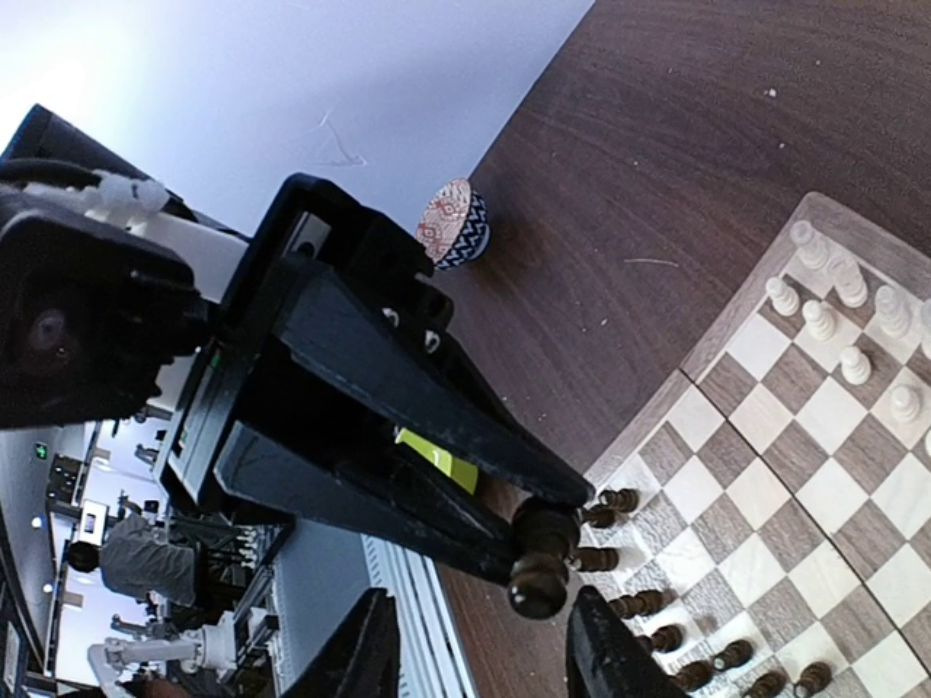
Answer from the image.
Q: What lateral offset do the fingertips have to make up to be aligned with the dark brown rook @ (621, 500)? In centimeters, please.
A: Maybe 8.9 cm to the right.
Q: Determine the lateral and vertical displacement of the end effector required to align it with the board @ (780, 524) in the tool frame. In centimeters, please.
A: Move the gripper 15.7 cm to the right and 8.3 cm down.
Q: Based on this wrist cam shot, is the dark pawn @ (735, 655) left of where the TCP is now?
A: No
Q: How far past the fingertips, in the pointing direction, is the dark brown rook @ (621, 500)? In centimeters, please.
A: Approximately 16.1 cm.
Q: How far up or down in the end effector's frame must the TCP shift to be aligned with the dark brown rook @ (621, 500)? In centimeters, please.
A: Move 11.5 cm down.
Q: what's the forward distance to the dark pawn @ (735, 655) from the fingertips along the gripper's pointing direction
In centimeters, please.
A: About 5.3 cm, forward only.
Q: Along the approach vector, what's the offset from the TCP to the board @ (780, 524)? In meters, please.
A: 0.094 m.
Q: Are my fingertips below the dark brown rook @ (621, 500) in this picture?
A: Yes.
